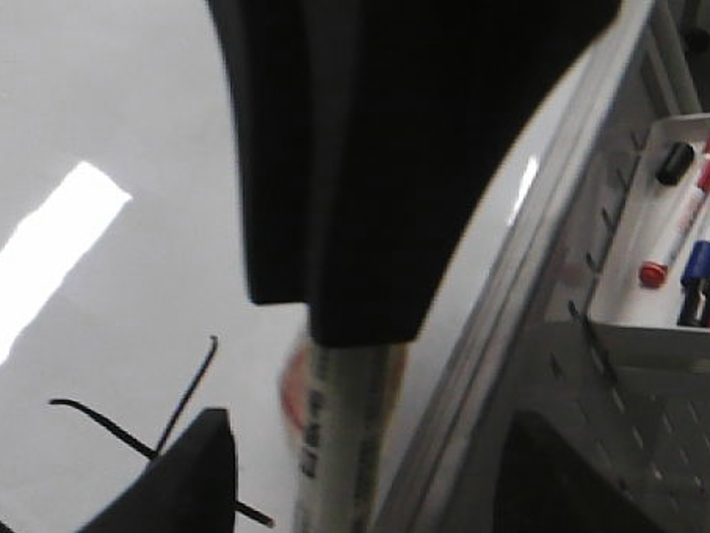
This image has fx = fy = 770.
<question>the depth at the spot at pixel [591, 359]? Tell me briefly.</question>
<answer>The camera is separated from the spot at pixel [591, 359] by 47.8 centimetres.</answer>
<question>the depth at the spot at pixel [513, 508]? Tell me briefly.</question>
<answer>The camera is separated from the spot at pixel [513, 508] by 10.6 centimetres.</answer>
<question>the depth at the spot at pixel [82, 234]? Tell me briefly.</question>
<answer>The camera is separated from the spot at pixel [82, 234] by 28.1 centimetres.</answer>
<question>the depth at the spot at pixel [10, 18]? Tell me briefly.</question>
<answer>The camera is separated from the spot at pixel [10, 18] by 32.7 centimetres.</answer>
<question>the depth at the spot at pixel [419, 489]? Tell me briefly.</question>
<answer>The camera is separated from the spot at pixel [419, 489] by 25.3 centimetres.</answer>
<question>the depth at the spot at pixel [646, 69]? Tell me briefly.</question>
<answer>The camera is separated from the spot at pixel [646, 69] by 55.9 centimetres.</answer>
